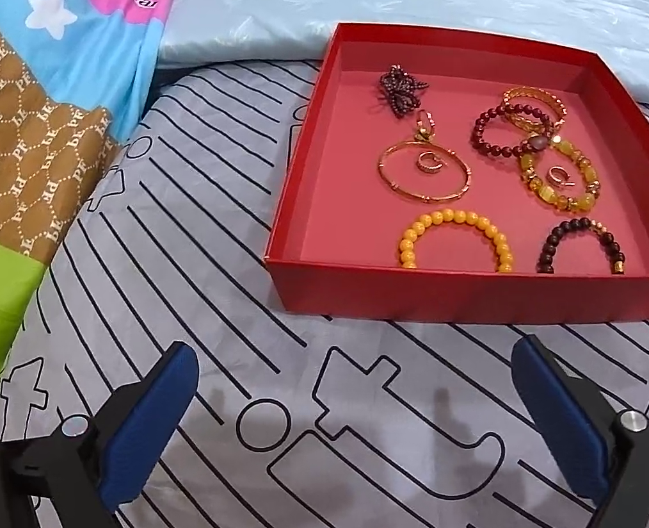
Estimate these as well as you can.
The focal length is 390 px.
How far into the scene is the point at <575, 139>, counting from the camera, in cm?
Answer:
25.5
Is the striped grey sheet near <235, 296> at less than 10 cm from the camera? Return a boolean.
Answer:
false
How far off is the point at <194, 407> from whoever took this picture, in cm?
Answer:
17.5
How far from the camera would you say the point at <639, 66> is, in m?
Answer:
0.268
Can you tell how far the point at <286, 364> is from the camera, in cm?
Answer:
18.5
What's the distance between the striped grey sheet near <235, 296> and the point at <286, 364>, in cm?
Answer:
4.8
